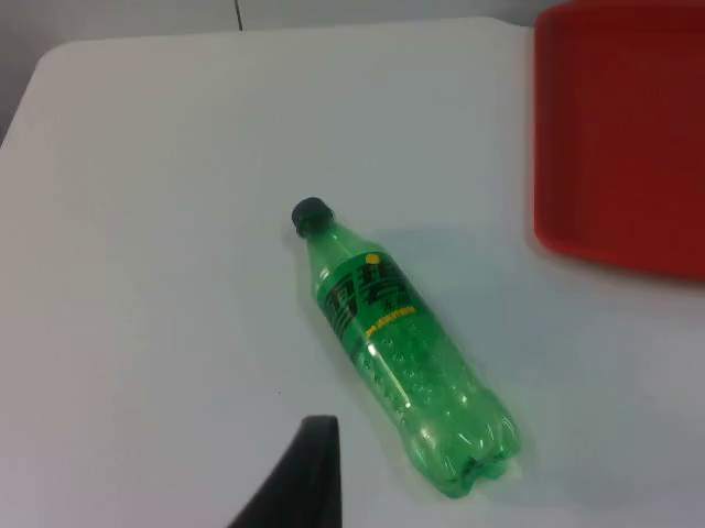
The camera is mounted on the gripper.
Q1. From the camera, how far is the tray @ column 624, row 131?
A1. 60.2 cm

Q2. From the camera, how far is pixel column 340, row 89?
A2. 65.9 cm

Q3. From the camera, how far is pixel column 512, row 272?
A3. 50.6 cm

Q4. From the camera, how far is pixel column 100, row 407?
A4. 44.6 cm

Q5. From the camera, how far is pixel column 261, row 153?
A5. 60.3 cm

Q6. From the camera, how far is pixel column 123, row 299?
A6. 50.3 cm

